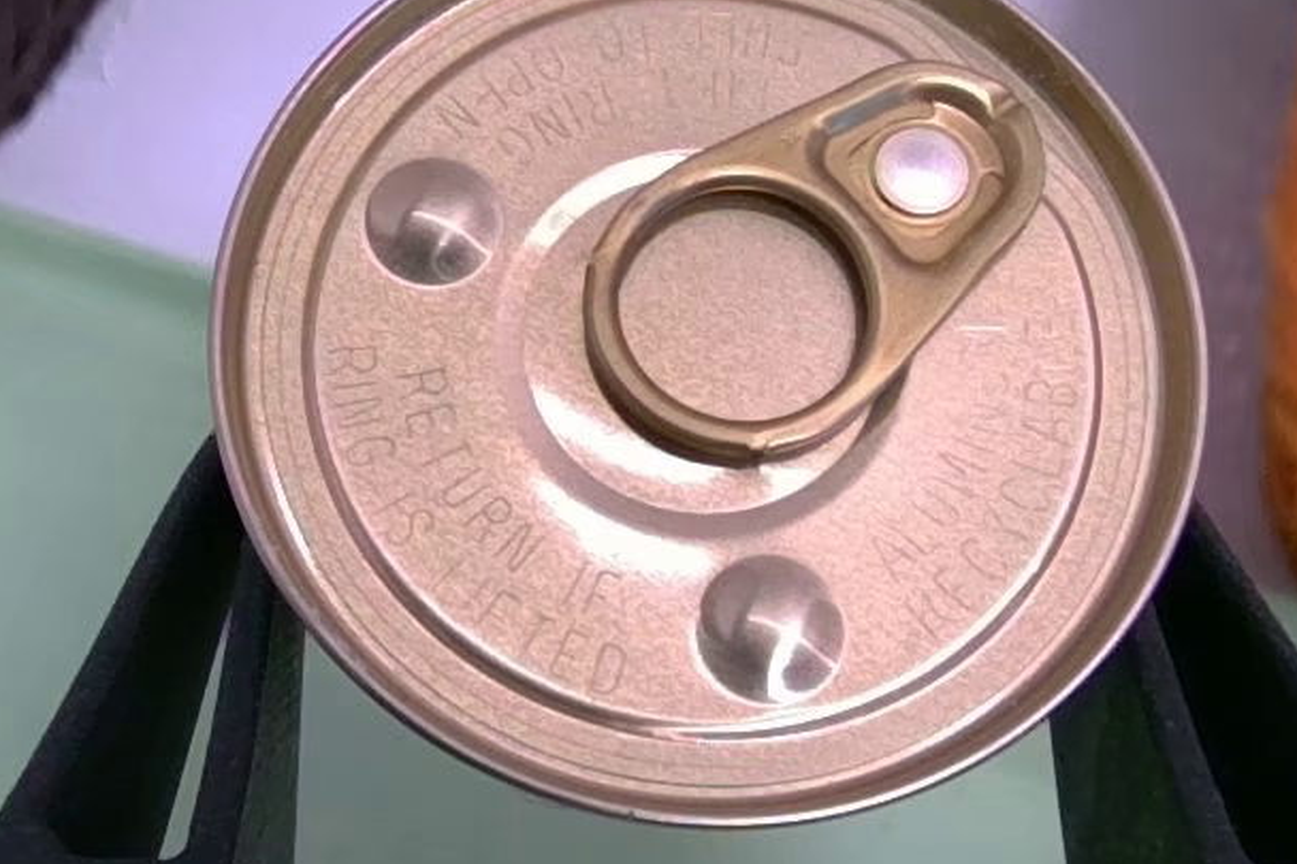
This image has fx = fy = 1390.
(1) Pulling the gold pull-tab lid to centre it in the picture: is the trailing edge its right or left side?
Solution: right
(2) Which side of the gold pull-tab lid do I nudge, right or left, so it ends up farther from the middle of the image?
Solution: left
